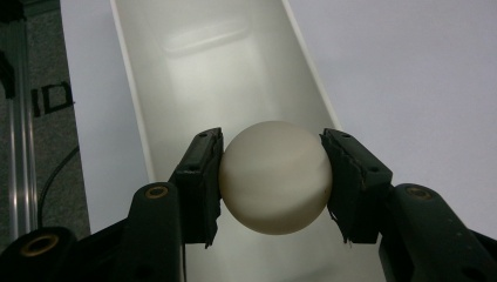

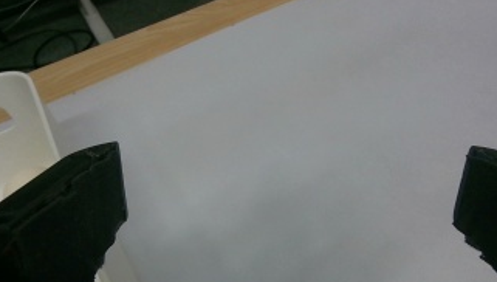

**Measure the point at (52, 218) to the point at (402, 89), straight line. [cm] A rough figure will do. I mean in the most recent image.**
About 34 cm apart.

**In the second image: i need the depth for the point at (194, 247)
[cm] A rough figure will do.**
Somewhere near 24 cm.

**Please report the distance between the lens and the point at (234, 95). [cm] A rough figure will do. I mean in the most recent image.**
The point at (234, 95) sits about 34 cm away.

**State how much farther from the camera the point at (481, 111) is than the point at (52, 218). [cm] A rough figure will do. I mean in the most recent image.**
Roughly 25 cm.

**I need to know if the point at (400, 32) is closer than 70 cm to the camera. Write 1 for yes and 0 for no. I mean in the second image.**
1

